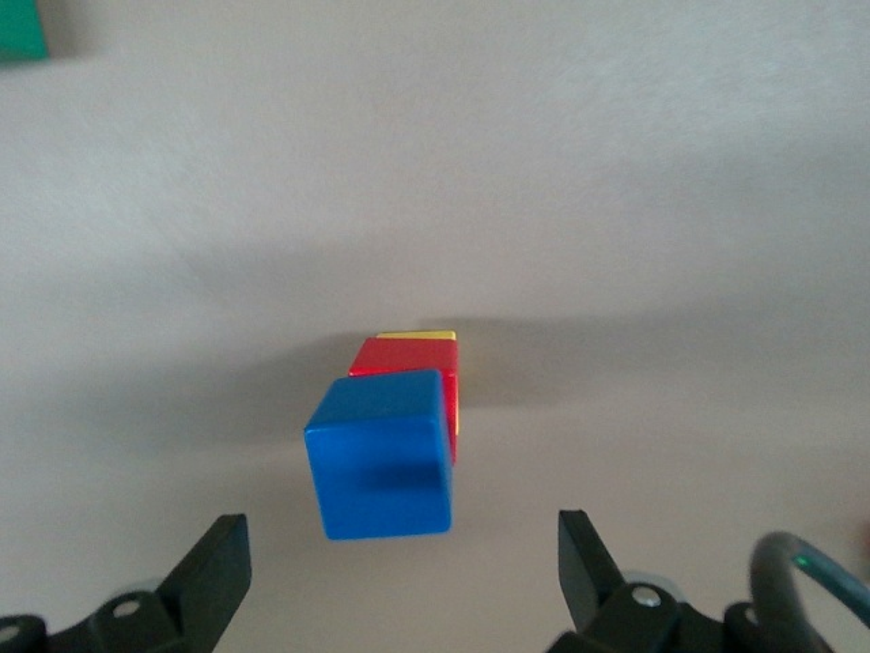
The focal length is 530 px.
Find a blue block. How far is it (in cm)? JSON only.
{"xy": [375, 434], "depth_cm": 18.6}
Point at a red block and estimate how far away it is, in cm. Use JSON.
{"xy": [382, 354], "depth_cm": 25.6}
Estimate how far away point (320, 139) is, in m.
0.299
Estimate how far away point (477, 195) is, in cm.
30.6
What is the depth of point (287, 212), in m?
0.311
